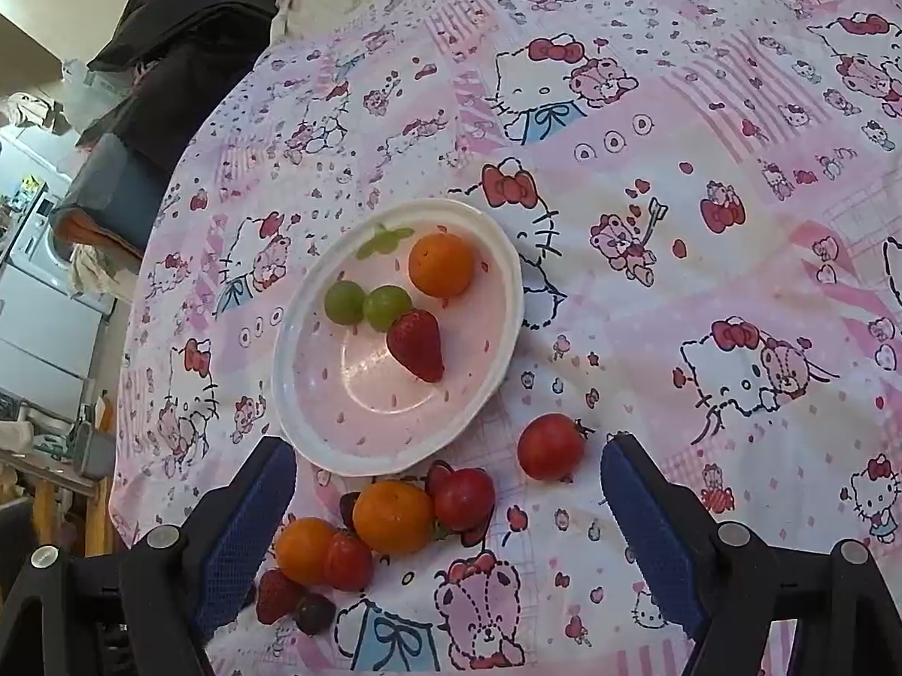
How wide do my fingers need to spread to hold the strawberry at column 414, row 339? 3.2 cm.
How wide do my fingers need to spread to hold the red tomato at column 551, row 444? 3.1 cm.
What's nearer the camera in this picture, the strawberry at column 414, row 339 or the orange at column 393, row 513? The orange.
